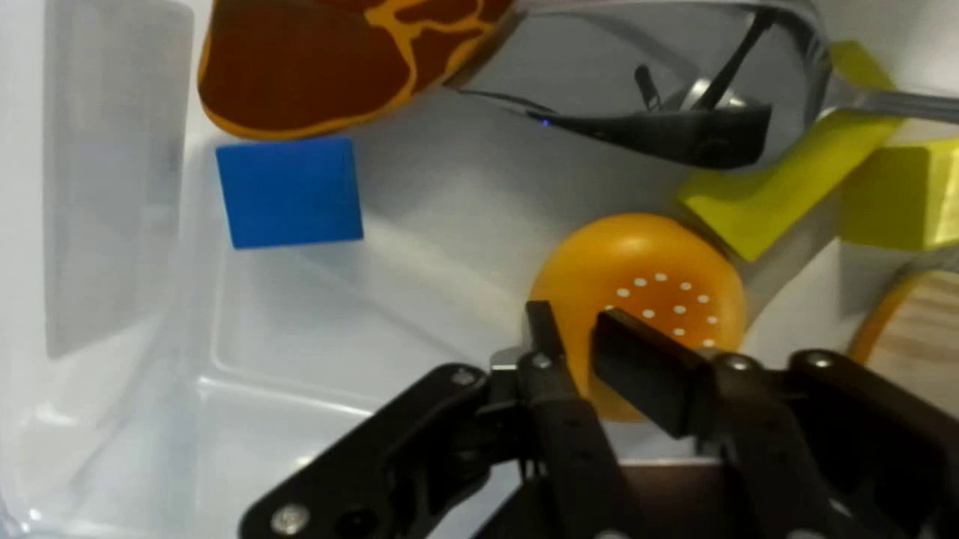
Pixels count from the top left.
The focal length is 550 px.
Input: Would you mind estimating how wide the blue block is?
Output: 0.038 m
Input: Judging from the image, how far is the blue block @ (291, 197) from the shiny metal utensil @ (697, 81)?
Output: 0.118 m
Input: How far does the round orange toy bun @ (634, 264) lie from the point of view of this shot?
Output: 0.158 m
